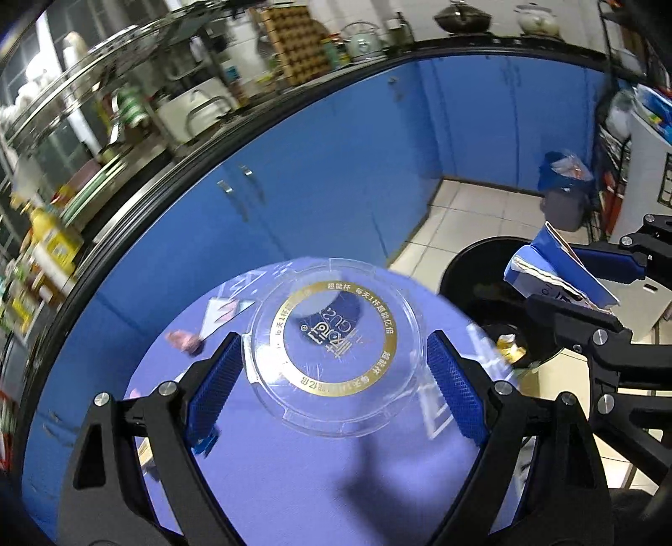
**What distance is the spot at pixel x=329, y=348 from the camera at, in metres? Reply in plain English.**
The spot at pixel x=329, y=348 lies at roughly 0.108 m from the camera.

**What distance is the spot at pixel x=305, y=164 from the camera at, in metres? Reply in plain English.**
The spot at pixel x=305, y=164 lies at roughly 0.638 m from the camera.

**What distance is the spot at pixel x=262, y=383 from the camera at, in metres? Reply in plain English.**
The spot at pixel x=262, y=383 lies at roughly 0.101 m from the camera.

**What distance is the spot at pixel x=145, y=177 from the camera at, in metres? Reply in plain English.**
The spot at pixel x=145, y=177 lies at roughly 0.729 m from the camera.

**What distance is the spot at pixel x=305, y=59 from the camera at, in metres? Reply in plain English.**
The spot at pixel x=305, y=59 lies at roughly 0.915 m from the camera.

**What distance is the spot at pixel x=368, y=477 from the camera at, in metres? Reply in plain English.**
The spot at pixel x=368, y=477 lies at roughly 0.162 m from the camera.

